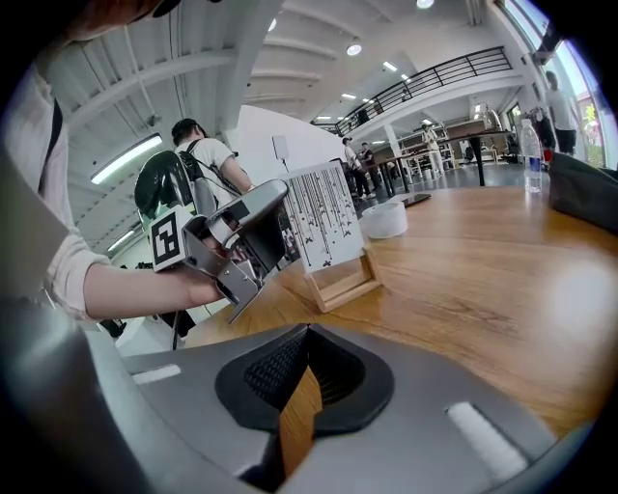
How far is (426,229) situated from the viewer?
281 mm

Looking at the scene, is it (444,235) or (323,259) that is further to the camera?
(444,235)

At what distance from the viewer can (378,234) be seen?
13.21 inches

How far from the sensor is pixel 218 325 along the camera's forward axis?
0.869 ft

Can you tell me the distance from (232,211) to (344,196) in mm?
140

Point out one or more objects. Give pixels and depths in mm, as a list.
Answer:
- card [323, 214]: 188 mm
- holder [341, 283]: 225 mm

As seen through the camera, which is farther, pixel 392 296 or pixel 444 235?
pixel 444 235

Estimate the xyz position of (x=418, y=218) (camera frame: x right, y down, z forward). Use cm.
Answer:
(30.1, -8.5, 34.5)

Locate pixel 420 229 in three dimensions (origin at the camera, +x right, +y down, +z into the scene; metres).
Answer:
(0.258, -0.047, 0.292)

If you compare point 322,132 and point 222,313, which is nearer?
point 222,313

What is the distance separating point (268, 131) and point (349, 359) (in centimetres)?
356.2

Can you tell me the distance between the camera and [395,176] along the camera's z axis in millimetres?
3676

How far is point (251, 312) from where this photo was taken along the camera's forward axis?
27.1 centimetres

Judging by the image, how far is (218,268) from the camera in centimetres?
14.3

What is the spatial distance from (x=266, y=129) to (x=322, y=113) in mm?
3350

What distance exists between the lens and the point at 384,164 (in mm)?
2639

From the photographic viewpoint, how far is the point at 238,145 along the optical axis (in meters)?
2.134

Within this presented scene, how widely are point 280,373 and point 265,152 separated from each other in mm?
3158
